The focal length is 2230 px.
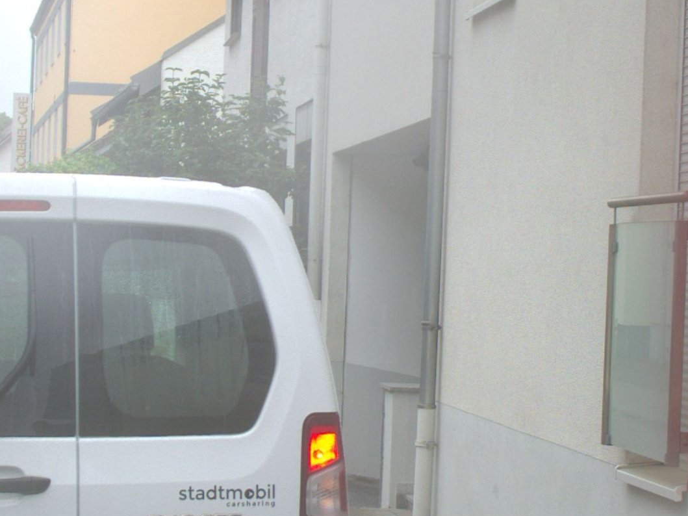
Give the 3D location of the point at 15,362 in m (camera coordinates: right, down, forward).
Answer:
(-0.81, 0.26, 5.46)

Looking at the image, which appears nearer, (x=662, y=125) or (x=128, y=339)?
(x=128, y=339)

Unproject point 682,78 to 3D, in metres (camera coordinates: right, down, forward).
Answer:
(1.42, -0.75, 9.47)

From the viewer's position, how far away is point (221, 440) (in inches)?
219

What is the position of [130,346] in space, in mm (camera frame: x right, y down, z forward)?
(-532, 220, 5530)

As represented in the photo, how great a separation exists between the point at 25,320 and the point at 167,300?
1.19 feet

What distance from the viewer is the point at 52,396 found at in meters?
5.56

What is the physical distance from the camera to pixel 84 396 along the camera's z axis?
5528 millimetres

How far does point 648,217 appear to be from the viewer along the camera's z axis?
31.1ft

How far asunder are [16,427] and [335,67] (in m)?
14.7

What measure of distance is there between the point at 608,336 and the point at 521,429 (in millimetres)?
1898

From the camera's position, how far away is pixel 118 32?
54.1 meters

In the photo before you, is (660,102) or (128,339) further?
(660,102)

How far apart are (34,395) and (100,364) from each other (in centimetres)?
18

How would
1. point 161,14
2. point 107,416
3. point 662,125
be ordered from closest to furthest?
point 107,416 → point 662,125 → point 161,14

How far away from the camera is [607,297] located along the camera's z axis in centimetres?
1028

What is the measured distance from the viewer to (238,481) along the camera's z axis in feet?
18.2

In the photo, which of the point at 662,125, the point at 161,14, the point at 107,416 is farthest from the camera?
the point at 161,14

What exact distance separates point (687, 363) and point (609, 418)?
1.44 m

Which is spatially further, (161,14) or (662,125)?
(161,14)

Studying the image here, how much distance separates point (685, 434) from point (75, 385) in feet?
11.7

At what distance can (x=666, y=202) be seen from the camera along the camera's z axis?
9.46m

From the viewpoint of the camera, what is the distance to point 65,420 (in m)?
5.51
